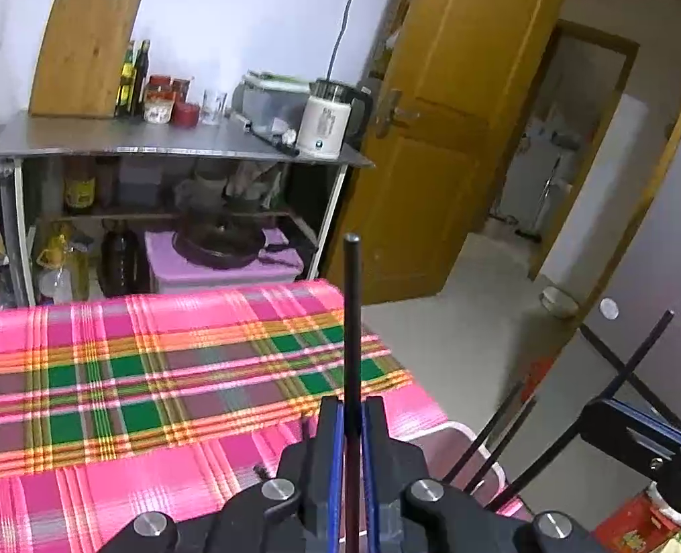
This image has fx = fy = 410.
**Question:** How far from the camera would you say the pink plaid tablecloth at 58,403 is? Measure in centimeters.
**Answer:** 33.5cm

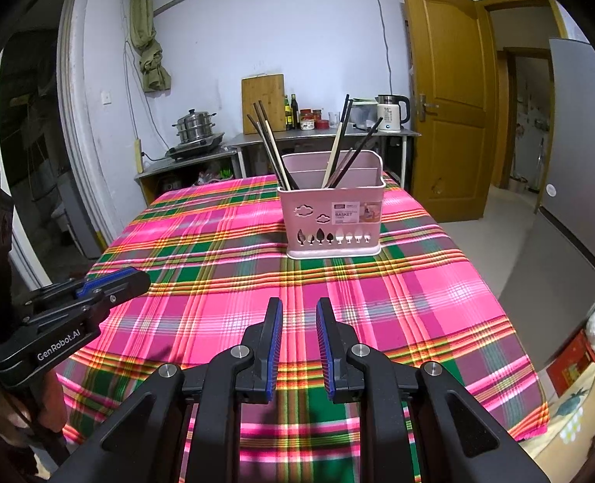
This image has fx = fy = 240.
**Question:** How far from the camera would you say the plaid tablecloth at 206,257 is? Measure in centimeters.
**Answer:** 39.5cm

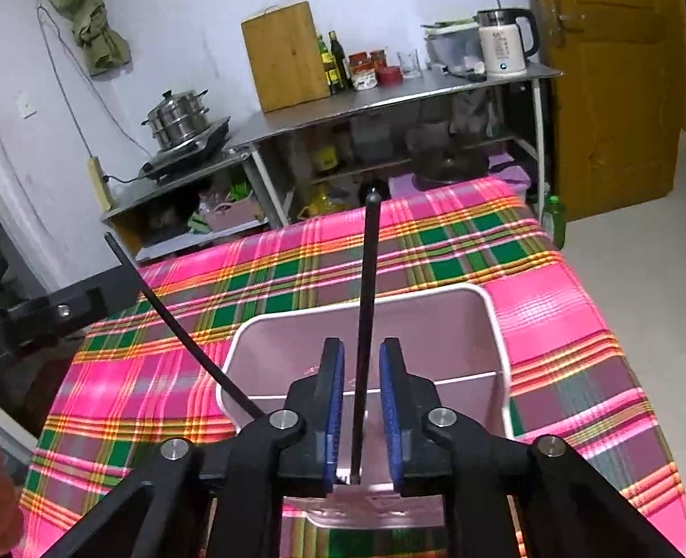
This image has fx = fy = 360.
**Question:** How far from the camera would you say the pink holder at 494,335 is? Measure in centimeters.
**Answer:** 15.8cm

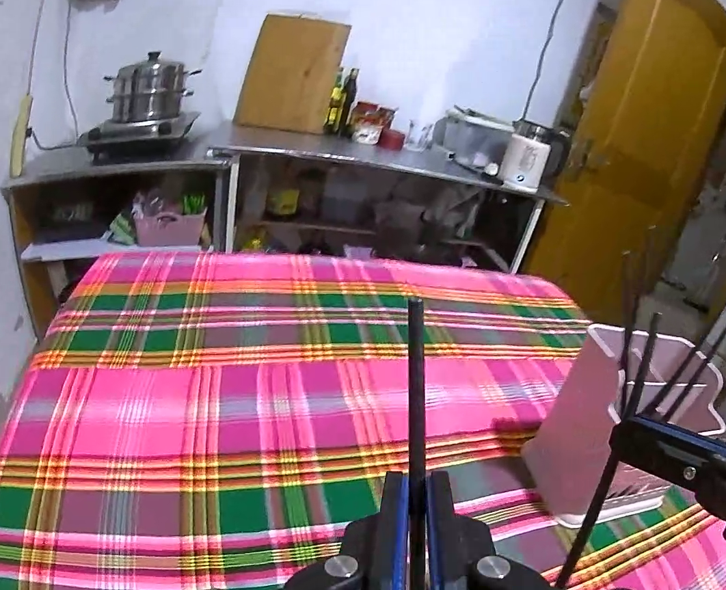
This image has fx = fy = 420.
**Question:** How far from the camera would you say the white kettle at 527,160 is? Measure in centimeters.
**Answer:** 127.5cm

